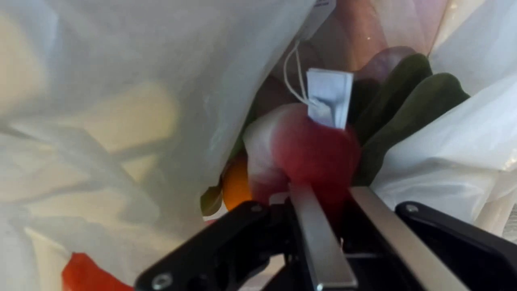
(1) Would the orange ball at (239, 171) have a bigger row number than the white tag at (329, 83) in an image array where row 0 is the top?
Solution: yes
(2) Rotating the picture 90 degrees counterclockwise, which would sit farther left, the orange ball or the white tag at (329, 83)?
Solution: the white tag
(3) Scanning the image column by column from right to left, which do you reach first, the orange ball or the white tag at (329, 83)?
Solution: the white tag
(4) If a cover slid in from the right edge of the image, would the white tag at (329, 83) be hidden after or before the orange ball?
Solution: before
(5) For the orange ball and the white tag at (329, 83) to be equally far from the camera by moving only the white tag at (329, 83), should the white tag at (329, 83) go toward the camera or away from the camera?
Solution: away from the camera
